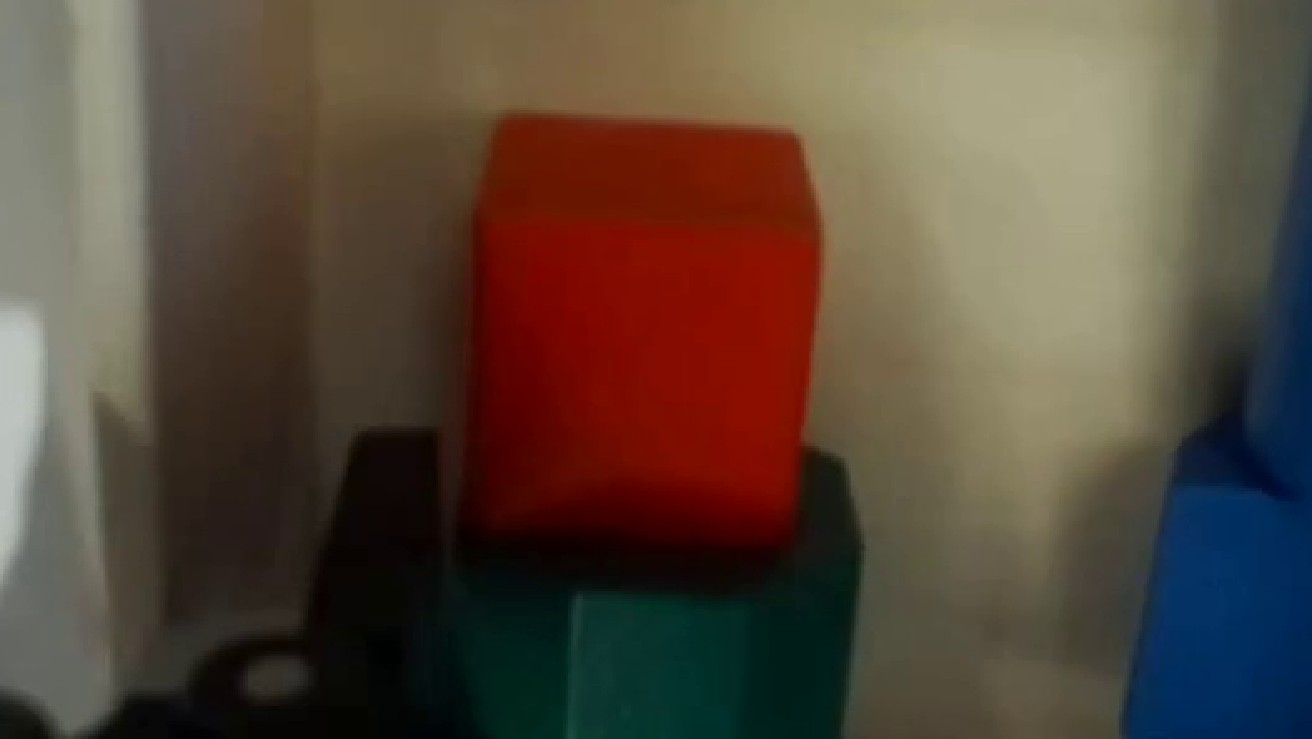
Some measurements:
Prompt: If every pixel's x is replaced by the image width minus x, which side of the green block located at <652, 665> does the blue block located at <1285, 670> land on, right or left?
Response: left

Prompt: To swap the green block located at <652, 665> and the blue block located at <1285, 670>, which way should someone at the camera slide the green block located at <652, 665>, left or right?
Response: right

